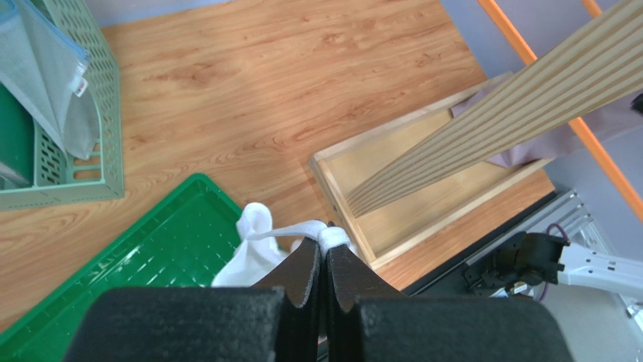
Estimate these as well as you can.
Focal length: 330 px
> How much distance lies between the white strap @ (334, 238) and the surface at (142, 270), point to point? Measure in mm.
523 millimeters
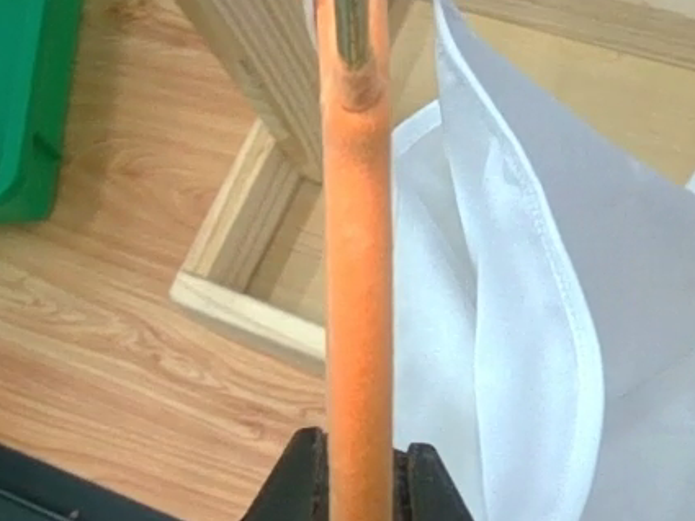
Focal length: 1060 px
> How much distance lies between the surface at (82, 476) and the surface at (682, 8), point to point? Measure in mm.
391 millimeters
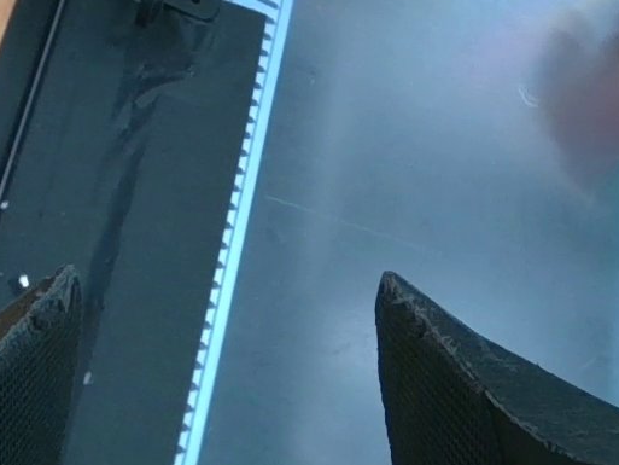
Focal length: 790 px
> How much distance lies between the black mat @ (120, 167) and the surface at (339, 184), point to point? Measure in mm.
138 millimeters
